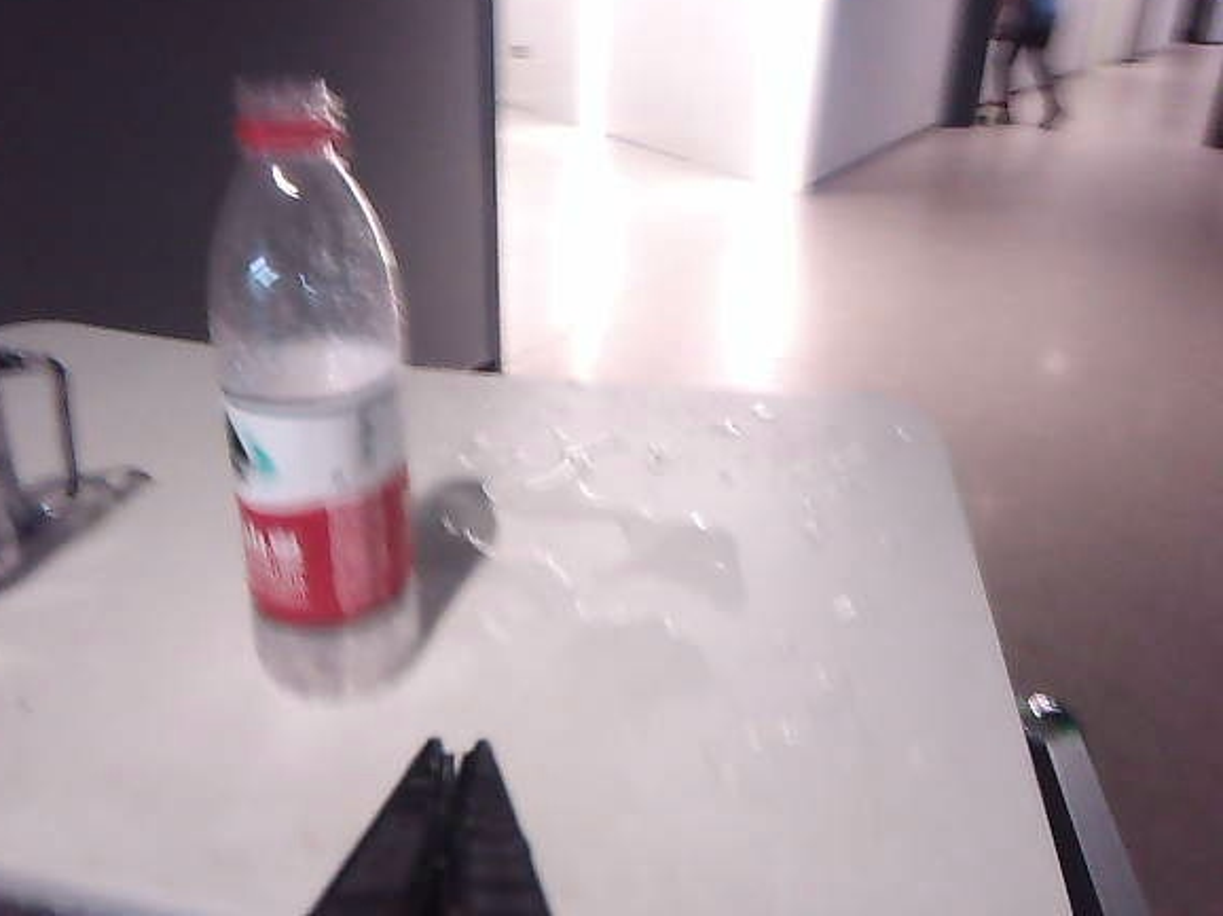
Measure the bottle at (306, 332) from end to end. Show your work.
Actual size: about 19.0 cm
Endpoints: (298, 84), (317, 627)
Size in pixels = sqrt((317 - 298)^2 + (627 - 84)^2) = 543 px
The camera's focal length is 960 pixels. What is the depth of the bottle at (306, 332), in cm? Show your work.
Distance from the camera = focal length * actual size / size in pixels = 960 * 19.0 / 543 = 33.6 cm
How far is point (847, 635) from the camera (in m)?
0.41
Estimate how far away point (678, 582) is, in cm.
45.1
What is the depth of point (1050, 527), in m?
2.03
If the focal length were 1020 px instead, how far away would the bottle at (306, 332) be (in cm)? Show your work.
Distance from the camera = focal length * actual size / size in pixels = 1020 * 19.0 / 543 = 35.7 cm
